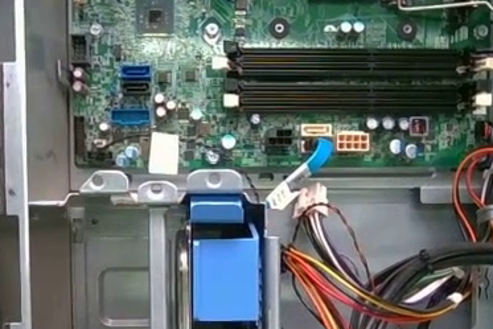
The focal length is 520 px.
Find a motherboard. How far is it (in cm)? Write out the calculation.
Pixel: (242, 31)
Edges: (70, 36), (489, 36)
Apparent size = 489 - 70 = 419 px
Physical size: about 24.3 cm
Depth = focal length * physical size / apparent size = 520 * 24.3 / 419 = 30.2 cm
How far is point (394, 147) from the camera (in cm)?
29.9
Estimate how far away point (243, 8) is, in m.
0.30
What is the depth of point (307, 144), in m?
0.30
